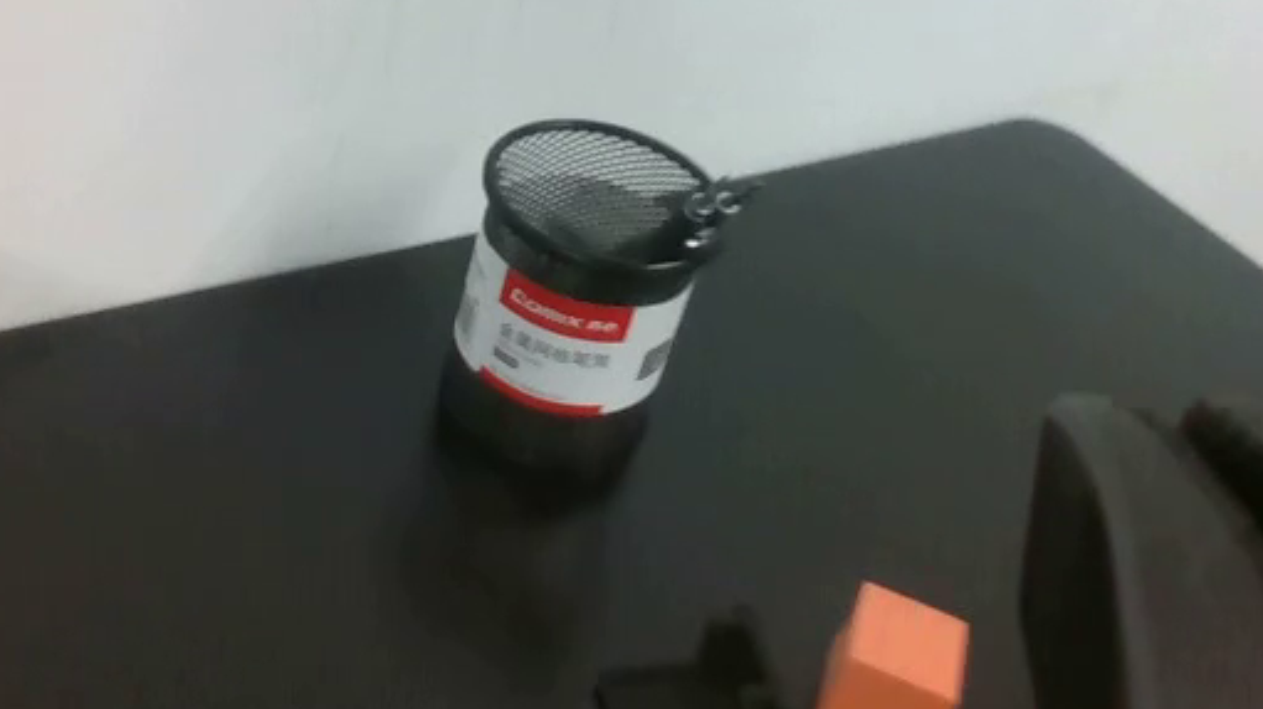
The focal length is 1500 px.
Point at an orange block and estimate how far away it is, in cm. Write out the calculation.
Position in the image: (888, 675)
Opposite edges: (832, 651), (957, 705)
Size in pixels = √((957 - 832)² + (705 - 651)²) = 136 px
Real size ≈ 4.1 cm
Depth = focal length · real size / size in pixels = 1500 · 4.1 / 136 = 45.2 cm
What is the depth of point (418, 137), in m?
0.597
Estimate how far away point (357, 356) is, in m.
0.568
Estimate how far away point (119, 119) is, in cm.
51.7
